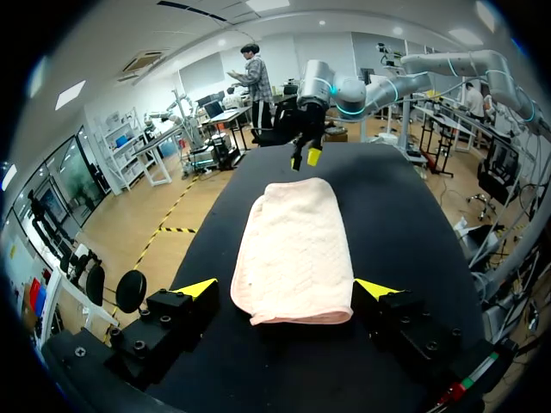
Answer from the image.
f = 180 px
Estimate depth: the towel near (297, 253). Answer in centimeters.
33.8 cm

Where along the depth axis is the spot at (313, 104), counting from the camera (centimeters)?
41.9 cm

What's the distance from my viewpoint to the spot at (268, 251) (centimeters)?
36.0 cm

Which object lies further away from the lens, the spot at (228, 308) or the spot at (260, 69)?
the spot at (260, 69)

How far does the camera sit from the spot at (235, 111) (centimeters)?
211.1 cm

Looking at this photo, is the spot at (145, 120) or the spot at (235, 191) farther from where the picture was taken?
the spot at (145, 120)

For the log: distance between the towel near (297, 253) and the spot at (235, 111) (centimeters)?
238.3 cm

